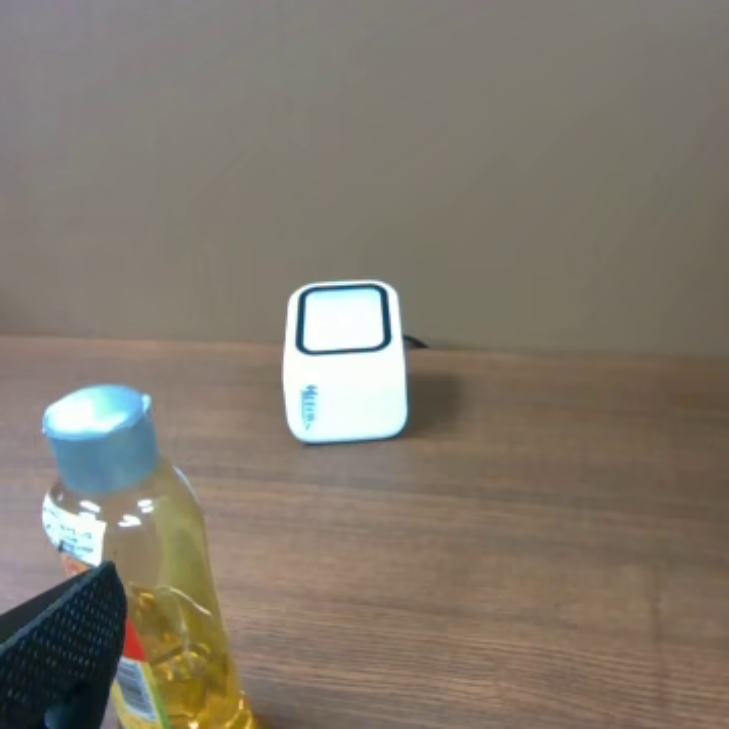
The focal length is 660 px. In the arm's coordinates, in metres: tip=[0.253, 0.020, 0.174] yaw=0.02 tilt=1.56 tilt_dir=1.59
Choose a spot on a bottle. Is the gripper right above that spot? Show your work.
Bottle: pixel (120, 509)
Where the gripper would land: below the picture
Offset right in the picture ~ -0.103 m
Offset up in the picture ~ 0.095 m
Picture right, in the arm's axes = (cos(yaw), sin(yaw)) = (cos(0.02), sin(0.02)) = (1.000, 0.020)
Picture up, in the arm's axes = (-sin(yaw), cos(yaw)) = (-0.020, 1.000)
Move = offset right * picture right + offset up * picture up = -0.103 * (1.000, 0.020) + 0.095 * (-0.020, 1.000) = (-0.105, 0.093) m
Goal = tip + move = (0.253, 0.020) + (-0.105, 0.093) = (0.148, 0.113) m
Distance to move = sqrt((-0.105)**2 + 0.093**2) = 0.140 m
Lined up (within 0.02 m)? 0.140 >= 0.02, so no
